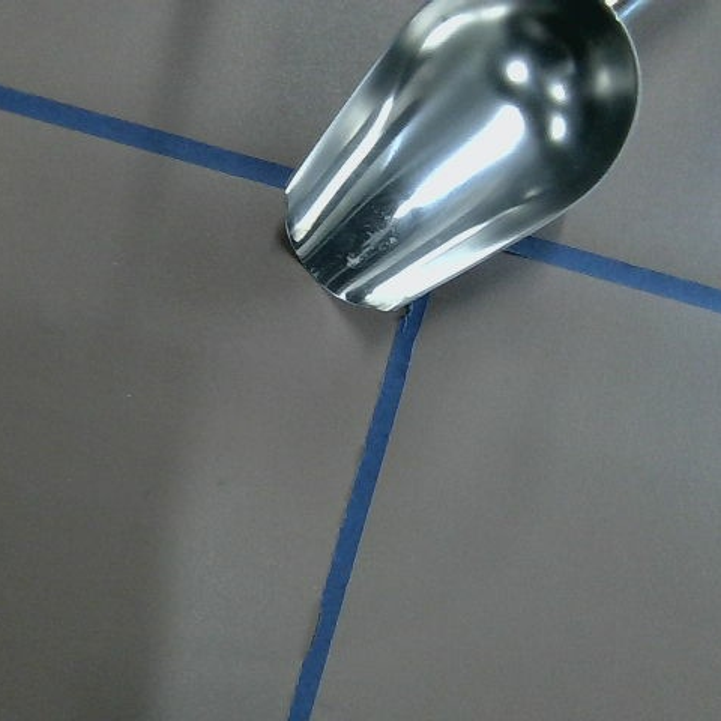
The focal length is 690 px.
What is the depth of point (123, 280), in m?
0.309
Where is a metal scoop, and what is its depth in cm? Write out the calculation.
Pixel: (494, 111)
Opposite edges: (375, 64), (560, 213)
Size in the image = √((560 − 375)² + (213 − 64)²) = 238 px
Actual size ≈ 9.6 cm
Distance from the camera = focal length × actual size / size in the image = 690 × 9.6 / 238 = 27.8 cm
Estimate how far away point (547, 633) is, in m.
0.325
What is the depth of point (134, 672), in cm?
31.9
